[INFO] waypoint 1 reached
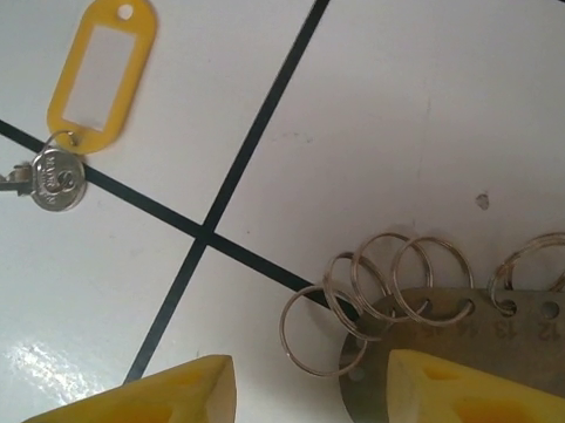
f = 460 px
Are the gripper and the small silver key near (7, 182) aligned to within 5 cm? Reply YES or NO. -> NO
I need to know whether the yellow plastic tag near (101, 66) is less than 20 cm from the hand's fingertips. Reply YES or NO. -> YES
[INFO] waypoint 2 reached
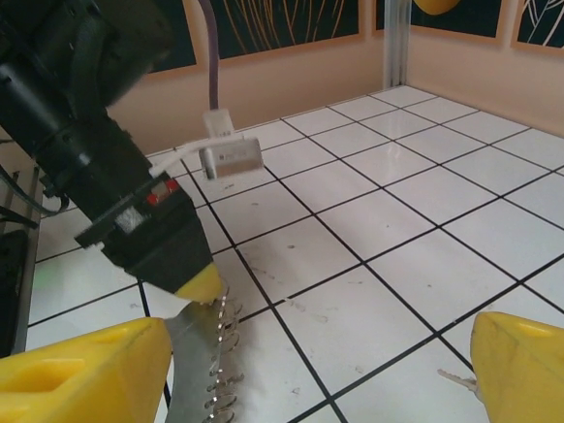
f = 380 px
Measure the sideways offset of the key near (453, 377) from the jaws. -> Right 9.9 cm
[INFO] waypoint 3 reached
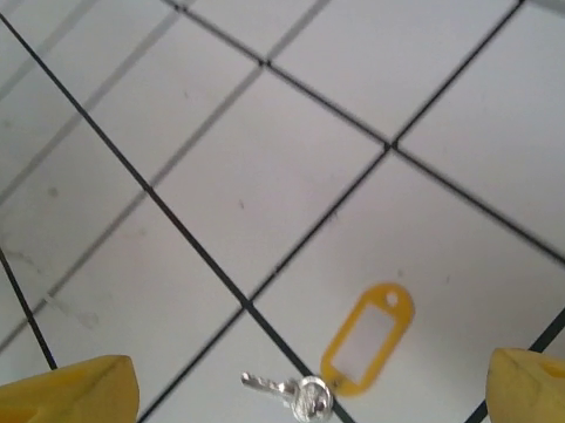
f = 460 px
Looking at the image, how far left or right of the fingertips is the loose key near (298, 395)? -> Left 0.3 cm
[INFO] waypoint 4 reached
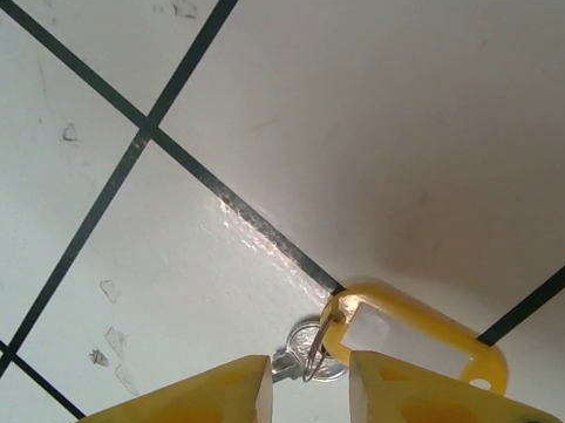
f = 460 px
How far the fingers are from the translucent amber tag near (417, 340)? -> 3.7 cm
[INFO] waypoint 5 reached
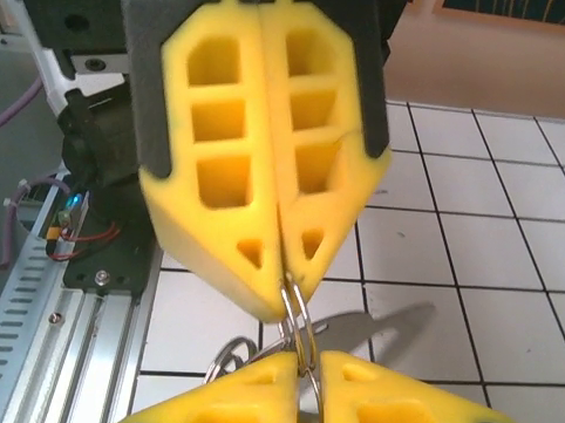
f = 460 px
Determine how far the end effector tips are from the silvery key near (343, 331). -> 34.4 cm
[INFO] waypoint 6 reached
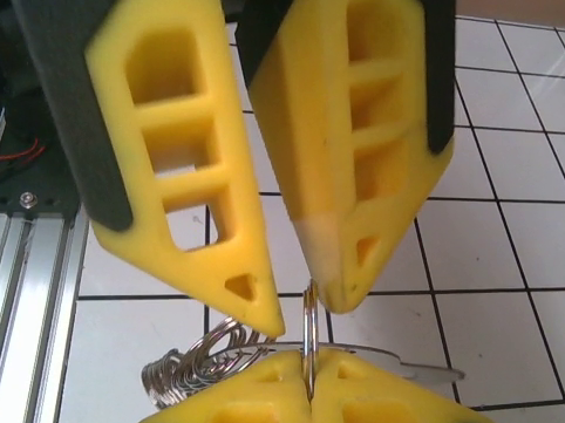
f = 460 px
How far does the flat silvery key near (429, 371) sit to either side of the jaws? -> Right 10.4 cm
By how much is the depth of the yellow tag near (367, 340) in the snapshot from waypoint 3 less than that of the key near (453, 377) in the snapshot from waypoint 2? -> 8.3 cm
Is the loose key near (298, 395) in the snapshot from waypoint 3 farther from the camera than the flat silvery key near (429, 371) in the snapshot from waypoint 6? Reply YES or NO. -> NO
